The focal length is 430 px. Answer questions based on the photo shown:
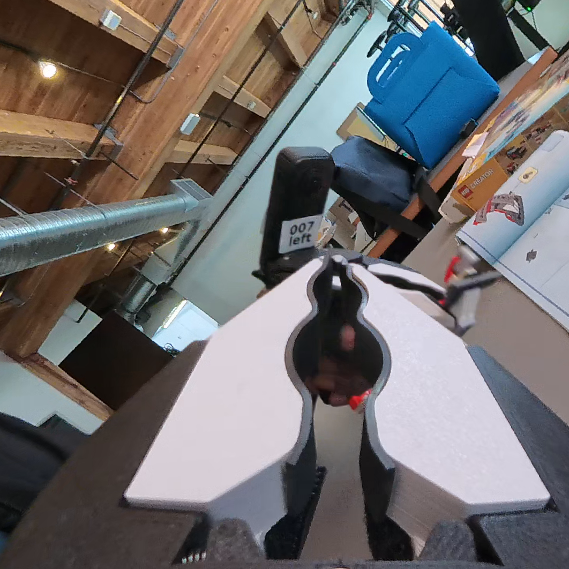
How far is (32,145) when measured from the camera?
3970 millimetres

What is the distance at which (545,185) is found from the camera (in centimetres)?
35.4

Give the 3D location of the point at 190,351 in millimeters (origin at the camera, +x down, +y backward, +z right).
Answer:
(15, -95, -19)

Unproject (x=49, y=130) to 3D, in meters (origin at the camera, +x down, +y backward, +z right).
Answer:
(-1.329, -4.186, -1.990)

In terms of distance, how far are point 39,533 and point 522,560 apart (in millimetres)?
66

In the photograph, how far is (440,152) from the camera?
122.4 centimetres

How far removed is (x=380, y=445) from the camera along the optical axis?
0.231 ft

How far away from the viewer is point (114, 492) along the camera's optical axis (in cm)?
6.8

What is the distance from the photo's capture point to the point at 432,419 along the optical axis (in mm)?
74

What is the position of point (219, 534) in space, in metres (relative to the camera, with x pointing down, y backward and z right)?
(0.035, -0.060, -0.008)

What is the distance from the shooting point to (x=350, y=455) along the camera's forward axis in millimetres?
379

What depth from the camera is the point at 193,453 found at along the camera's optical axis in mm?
73

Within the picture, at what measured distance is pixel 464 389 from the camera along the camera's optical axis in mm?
80
